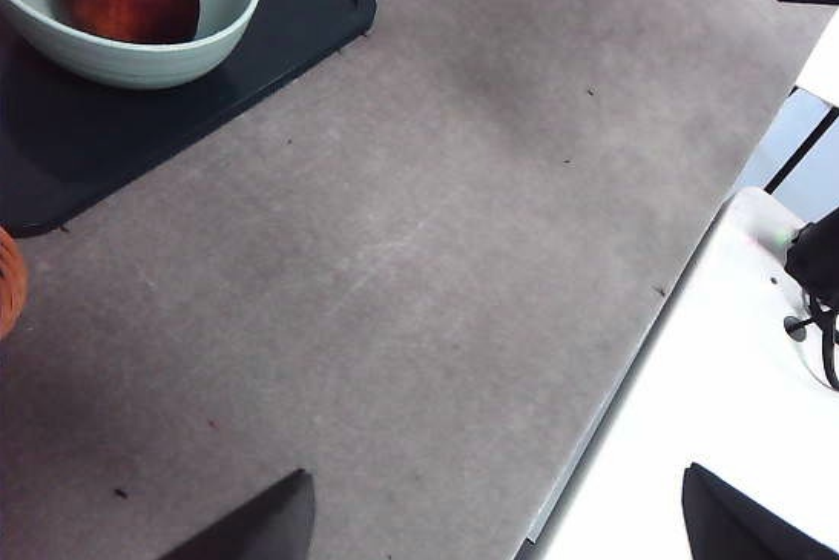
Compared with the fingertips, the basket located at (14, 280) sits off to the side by 17 centimeters to the left.
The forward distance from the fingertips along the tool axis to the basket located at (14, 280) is 12 centimeters.
